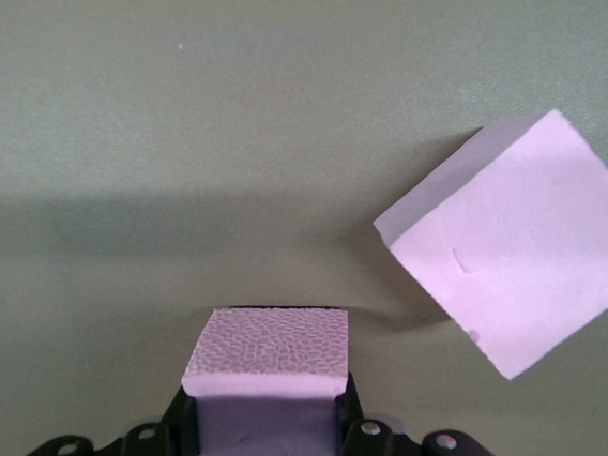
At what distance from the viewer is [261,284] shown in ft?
0.630

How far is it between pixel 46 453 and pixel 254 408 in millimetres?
58

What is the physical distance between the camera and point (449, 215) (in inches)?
4.89

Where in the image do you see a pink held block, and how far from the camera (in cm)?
(264, 356), 14.5 cm

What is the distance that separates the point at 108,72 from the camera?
0.183 m

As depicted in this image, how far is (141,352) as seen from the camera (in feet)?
0.660

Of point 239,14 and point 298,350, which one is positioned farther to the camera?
point 239,14

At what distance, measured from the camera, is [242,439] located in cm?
13.4

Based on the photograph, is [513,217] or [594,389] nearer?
[513,217]

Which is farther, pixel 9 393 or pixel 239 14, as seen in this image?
pixel 9 393

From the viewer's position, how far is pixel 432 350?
0.627ft

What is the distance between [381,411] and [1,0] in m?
0.255

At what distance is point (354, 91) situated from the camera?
0.582 ft

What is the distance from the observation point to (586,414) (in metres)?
0.190

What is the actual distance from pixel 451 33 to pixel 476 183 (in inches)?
3.28

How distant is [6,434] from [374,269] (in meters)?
0.213

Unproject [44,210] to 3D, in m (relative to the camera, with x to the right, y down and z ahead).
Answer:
(-0.124, -0.008, 0.194)

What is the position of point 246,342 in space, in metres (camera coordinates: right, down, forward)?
(-0.022, 0.043, 0.156)
